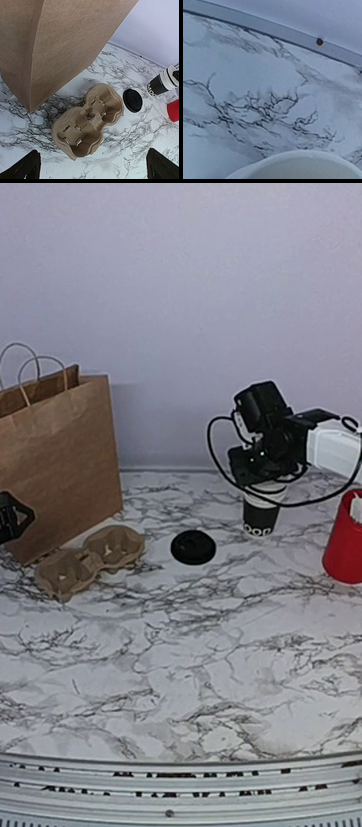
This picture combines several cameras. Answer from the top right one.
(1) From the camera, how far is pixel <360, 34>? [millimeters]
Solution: 350 mm
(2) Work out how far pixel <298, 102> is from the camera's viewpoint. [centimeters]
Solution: 30 cm
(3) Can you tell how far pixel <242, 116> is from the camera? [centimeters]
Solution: 28 cm
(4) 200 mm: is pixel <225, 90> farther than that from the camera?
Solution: Yes
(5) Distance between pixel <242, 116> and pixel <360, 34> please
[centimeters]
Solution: 19 cm
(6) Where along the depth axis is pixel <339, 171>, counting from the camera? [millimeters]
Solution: 124 mm
